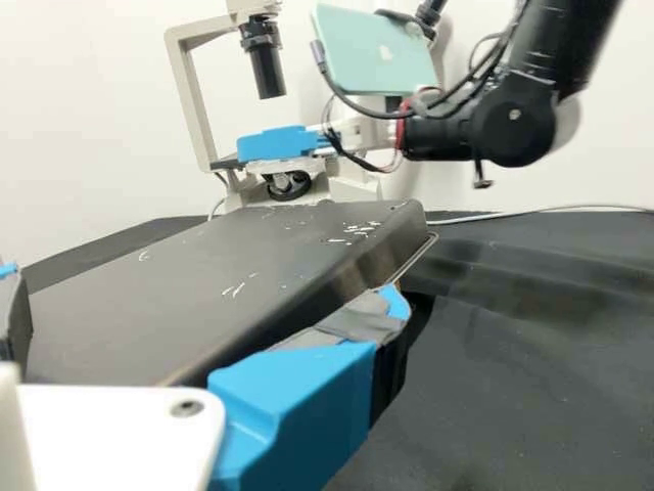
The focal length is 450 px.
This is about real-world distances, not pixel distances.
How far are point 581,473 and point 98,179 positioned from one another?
1256 mm

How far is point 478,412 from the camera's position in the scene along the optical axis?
1.040 feet

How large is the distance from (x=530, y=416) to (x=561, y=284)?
0.197 metres

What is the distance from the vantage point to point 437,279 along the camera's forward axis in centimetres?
52.6

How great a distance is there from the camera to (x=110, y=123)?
1.235 m

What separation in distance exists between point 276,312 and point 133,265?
0.217 metres

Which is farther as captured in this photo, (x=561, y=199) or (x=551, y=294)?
(x=561, y=199)

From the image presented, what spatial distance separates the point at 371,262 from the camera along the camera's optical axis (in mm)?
369

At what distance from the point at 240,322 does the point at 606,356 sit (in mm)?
272

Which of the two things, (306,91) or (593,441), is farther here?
(306,91)

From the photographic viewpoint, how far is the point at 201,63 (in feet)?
3.218

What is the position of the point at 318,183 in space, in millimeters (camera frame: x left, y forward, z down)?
(10, 728, -102)

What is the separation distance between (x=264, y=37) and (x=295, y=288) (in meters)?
0.476

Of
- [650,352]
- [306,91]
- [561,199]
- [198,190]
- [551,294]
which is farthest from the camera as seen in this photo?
[198,190]

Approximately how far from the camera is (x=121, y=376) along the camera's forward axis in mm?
236

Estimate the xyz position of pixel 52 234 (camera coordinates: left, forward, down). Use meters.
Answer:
(0.681, 1.160, -0.031)

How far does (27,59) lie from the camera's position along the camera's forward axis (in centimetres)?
109.2

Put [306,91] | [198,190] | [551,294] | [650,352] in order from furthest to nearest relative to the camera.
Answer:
[198,190]
[306,91]
[551,294]
[650,352]

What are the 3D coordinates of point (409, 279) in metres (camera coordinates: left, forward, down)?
(-0.101, 0.543, 0.039)

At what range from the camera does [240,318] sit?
27.3 centimetres

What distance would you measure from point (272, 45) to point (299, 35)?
0.671 feet

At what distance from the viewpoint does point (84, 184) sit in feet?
3.942

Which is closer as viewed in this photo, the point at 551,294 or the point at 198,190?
the point at 551,294
